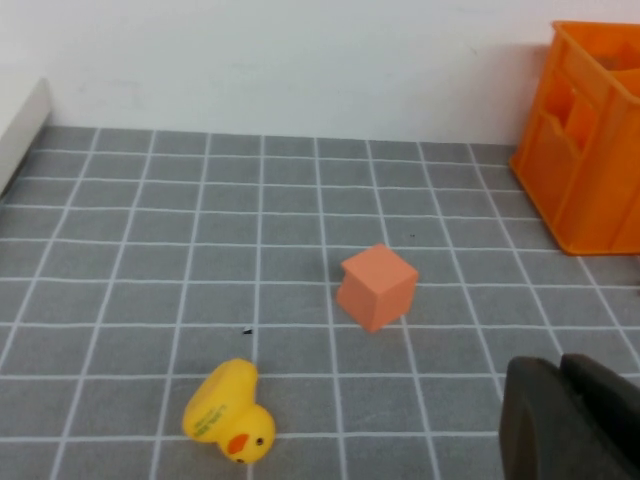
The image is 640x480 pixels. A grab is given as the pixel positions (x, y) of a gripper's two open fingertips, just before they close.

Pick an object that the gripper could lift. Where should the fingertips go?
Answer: [[165, 427], [293, 415]]

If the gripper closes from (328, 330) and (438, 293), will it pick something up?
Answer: Yes

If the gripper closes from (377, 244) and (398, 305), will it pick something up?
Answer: No

